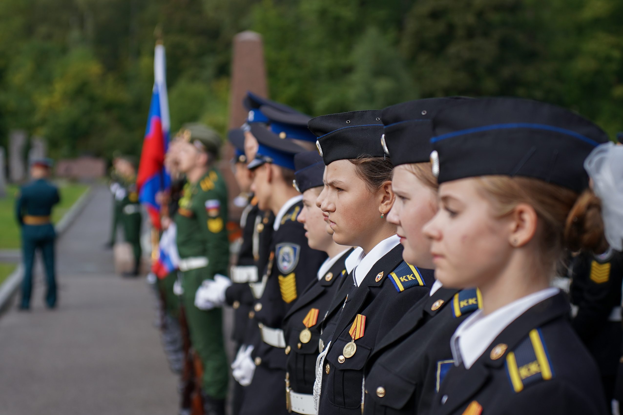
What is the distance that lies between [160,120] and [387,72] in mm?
26992

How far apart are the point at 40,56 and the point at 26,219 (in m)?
53.7

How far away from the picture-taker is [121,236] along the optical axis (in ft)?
61.5

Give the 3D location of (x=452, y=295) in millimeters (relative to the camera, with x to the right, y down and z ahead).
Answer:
(372, 232, 1896)

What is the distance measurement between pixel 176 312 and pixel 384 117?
617cm

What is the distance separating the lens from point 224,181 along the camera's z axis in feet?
21.6

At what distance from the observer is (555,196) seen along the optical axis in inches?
56.8

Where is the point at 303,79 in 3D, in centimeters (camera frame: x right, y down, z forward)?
(-45, -727, 4091)

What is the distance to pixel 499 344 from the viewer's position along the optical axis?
1484 millimetres

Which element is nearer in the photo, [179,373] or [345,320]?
[345,320]

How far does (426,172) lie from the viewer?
1813mm

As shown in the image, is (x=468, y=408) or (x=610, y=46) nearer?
(x=468, y=408)

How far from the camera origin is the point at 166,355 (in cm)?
797

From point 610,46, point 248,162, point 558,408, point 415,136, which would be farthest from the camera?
point 610,46

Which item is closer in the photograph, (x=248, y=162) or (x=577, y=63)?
(x=248, y=162)

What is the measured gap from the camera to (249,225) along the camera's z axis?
500 centimetres

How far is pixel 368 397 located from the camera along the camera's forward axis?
1914 mm

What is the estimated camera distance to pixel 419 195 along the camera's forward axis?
181cm

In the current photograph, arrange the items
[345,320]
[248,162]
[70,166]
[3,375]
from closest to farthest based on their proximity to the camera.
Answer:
[345,320], [248,162], [3,375], [70,166]

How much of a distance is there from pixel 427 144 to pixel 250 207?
135 inches

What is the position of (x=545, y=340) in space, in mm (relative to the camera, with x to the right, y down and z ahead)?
(465, 265, 1433)

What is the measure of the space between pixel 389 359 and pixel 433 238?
458 mm

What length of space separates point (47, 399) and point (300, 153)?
4.35 meters
